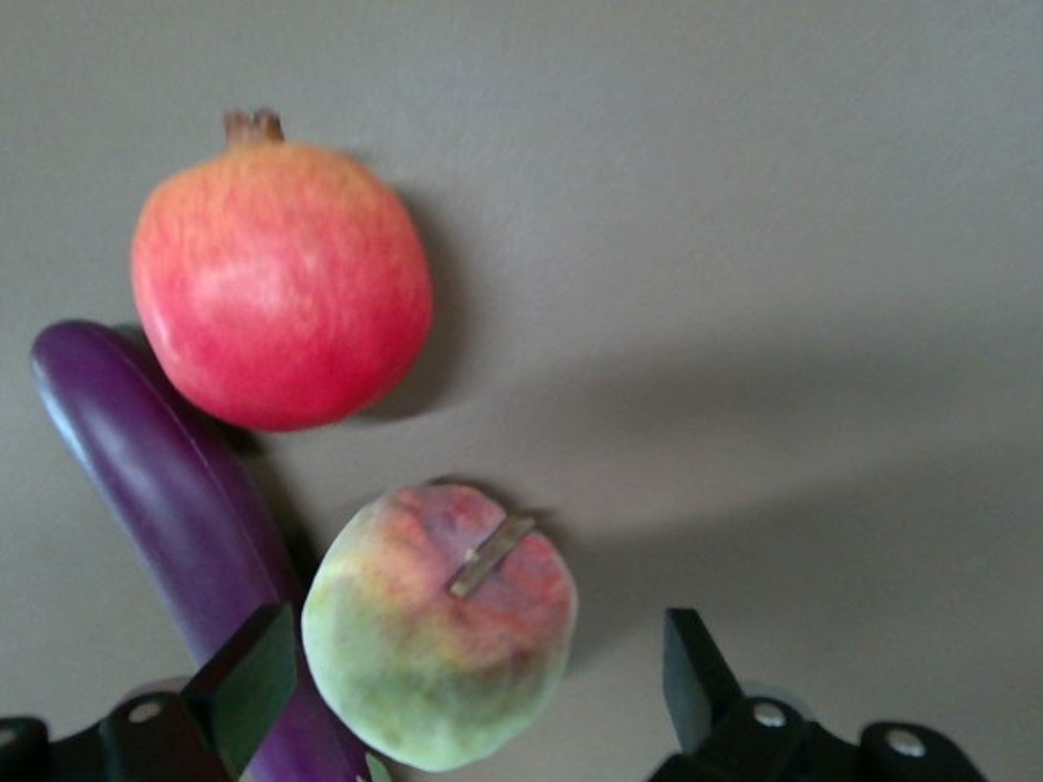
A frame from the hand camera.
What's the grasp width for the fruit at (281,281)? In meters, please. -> 0.075 m.
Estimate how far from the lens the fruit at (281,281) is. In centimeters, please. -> 14.8 cm.
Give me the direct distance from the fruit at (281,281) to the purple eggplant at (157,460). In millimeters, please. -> 84 mm.
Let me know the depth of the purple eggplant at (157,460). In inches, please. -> 7.5 in.
